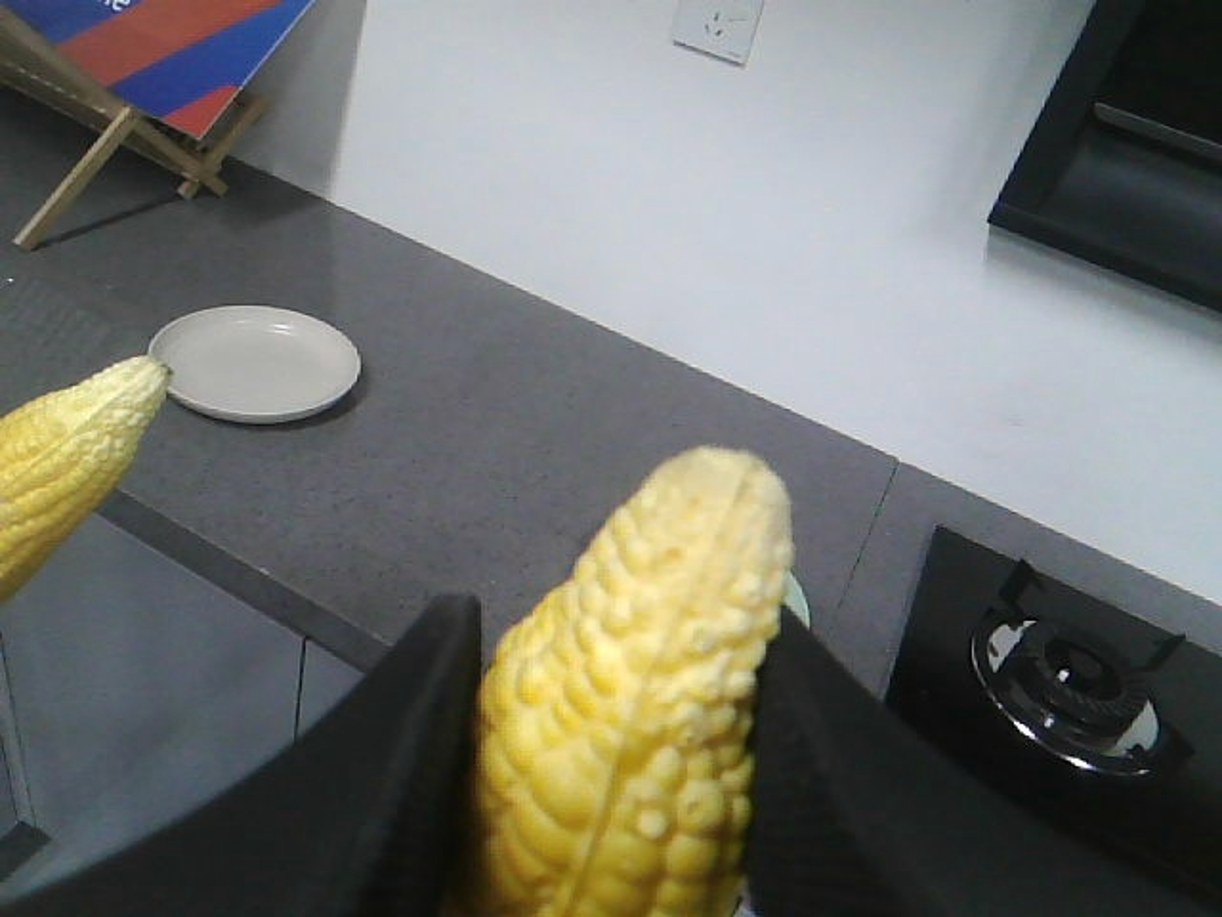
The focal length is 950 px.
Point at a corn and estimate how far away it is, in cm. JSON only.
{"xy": [613, 774], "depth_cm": 9.8}
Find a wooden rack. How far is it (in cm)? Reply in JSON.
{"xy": [35, 67], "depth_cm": 103.2}
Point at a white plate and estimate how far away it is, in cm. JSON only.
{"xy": [252, 363], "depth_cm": 97.6}
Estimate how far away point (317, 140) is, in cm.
130.3
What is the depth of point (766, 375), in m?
1.169
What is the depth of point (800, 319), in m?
1.119
